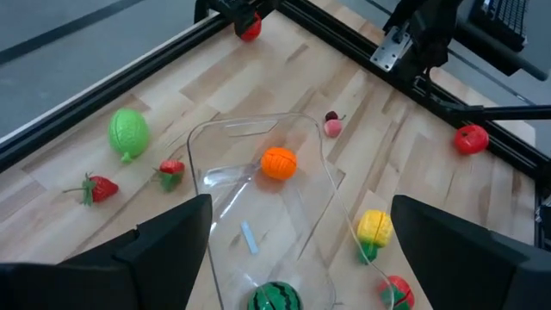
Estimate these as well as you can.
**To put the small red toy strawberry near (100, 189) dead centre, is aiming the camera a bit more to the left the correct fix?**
Yes

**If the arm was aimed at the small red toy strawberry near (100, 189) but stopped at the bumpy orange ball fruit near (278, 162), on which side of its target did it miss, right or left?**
Right

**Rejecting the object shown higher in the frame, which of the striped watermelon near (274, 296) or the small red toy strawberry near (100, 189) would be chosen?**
The striped watermelon

